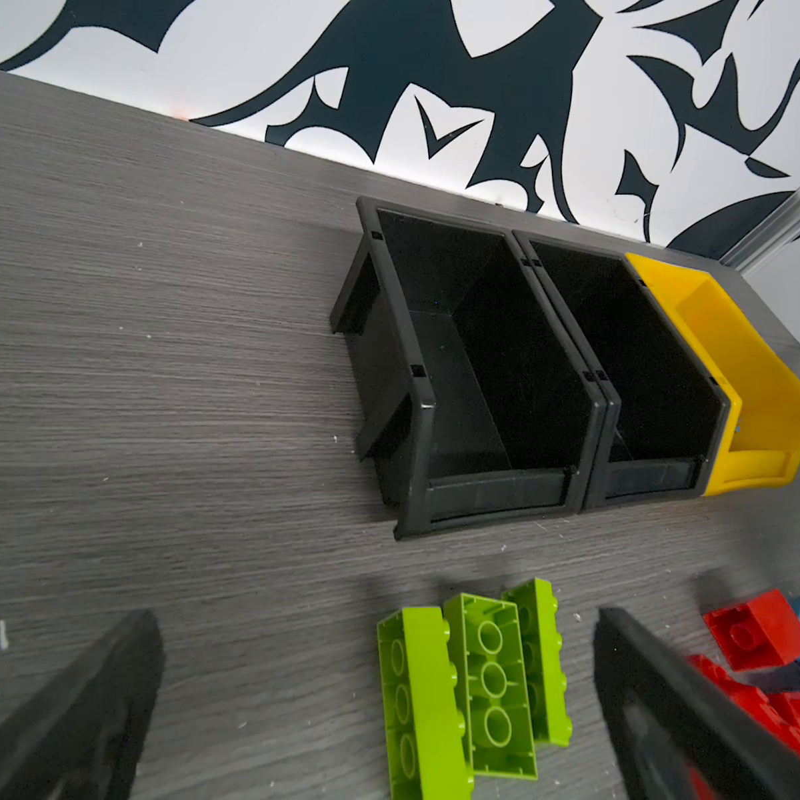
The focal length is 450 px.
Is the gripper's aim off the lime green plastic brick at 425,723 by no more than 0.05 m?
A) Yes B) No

B) No

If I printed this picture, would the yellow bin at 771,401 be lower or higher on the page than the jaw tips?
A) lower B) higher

B) higher

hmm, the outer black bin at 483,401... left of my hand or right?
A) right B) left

A) right

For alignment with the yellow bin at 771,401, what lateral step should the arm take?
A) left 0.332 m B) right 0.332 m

B) right 0.332 m

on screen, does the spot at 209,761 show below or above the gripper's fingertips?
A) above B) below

B) below

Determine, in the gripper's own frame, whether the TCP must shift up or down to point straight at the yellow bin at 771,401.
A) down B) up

A) down

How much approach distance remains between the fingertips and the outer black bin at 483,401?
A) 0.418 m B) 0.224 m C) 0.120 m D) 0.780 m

B) 0.224 m

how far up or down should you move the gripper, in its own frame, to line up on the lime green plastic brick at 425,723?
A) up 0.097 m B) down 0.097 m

B) down 0.097 m

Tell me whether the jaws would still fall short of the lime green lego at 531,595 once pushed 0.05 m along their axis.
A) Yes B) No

A) Yes

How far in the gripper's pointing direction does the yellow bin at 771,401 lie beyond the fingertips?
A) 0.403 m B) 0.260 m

B) 0.260 m

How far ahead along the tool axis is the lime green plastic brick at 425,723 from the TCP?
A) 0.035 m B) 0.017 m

A) 0.035 m

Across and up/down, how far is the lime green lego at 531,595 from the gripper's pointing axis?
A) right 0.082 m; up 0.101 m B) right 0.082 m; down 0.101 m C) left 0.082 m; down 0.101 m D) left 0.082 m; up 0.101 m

B) right 0.082 m; down 0.101 m

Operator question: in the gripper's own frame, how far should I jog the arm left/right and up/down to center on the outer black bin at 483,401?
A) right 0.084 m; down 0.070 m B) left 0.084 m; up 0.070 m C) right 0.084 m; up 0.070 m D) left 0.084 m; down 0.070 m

A) right 0.084 m; down 0.070 m

